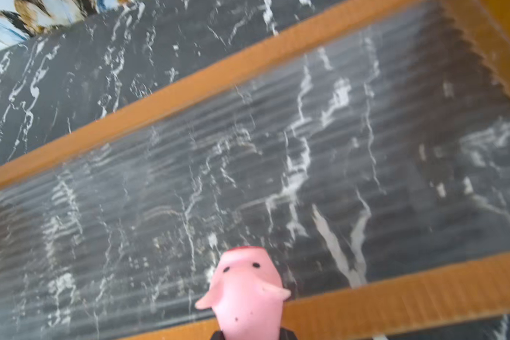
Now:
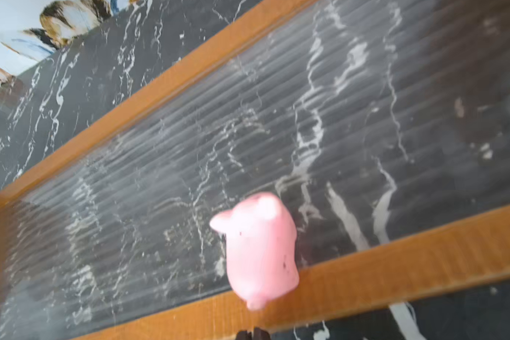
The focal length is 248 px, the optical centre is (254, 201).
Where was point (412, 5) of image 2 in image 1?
[389, 62]
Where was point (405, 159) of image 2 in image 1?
[379, 191]
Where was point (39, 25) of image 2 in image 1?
[13, 8]
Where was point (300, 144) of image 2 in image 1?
[290, 168]
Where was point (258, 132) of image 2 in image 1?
[251, 152]
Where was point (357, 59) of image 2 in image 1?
[342, 99]
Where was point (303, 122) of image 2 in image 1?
[292, 148]
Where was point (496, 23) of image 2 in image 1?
[452, 88]
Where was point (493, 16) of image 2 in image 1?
[450, 81]
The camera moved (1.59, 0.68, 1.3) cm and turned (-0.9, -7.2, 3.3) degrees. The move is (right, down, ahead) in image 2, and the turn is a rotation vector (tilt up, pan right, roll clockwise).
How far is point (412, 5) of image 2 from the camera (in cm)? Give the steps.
In image 1: (389, 62)
Lens distortion: small, but non-square pixels can throw off triangulation
Depth by eye: about 14.1 cm
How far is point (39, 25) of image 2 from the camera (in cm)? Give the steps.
In image 1: (13, 8)
Lens distortion: small, but non-square pixels can throw off triangulation
Depth by eye: about 38.7 cm
